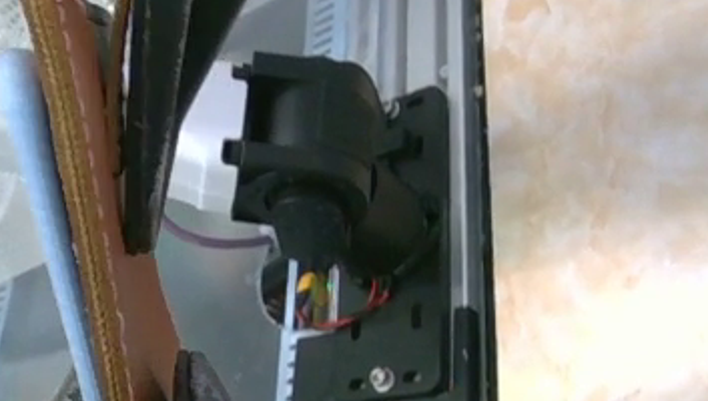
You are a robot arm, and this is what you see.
<question>depth of the point at (x=253, y=101)</question>
<answer>43.1 cm</answer>
<question>depth of the point at (x=620, y=33)</question>
<answer>51.7 cm</answer>
<question>depth of the point at (x=213, y=25)</question>
<answer>16.7 cm</answer>
<question>depth of the point at (x=73, y=253)</question>
<answer>11.0 cm</answer>
<question>depth of the point at (x=536, y=201)</question>
<answer>50.2 cm</answer>
